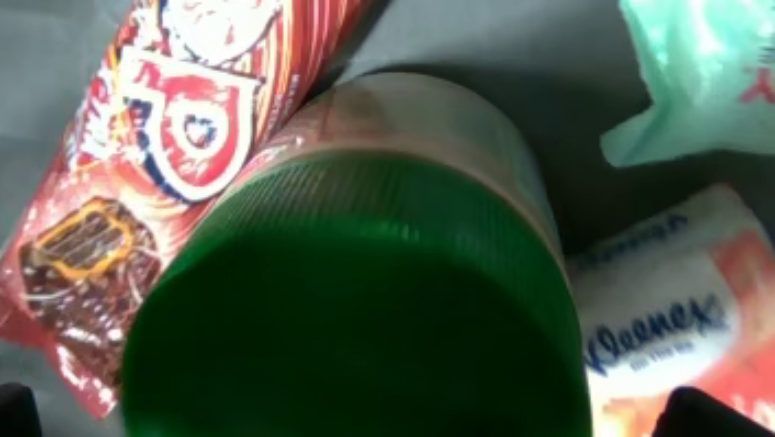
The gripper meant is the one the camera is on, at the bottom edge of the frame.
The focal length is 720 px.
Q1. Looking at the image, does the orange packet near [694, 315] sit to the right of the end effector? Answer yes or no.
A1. yes

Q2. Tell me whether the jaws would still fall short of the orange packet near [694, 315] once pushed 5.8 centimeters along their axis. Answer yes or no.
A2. no

